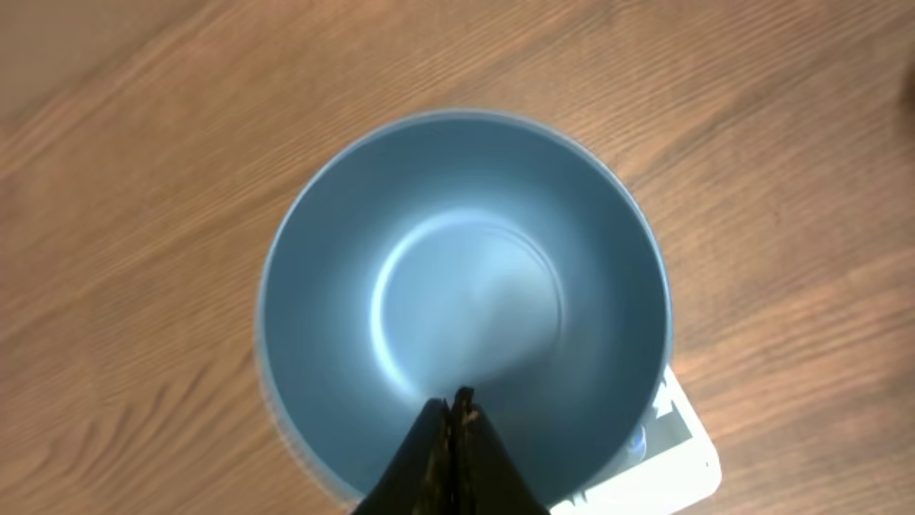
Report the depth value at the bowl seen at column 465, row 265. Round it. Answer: 0.25 m
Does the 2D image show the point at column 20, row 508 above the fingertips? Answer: no
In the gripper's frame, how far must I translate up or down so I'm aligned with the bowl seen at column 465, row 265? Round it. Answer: down: 0.04 m
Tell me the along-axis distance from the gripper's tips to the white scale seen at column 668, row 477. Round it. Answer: 0.10 m
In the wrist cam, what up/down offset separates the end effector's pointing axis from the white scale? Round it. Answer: down: 0.14 m
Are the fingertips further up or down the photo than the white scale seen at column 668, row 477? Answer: up
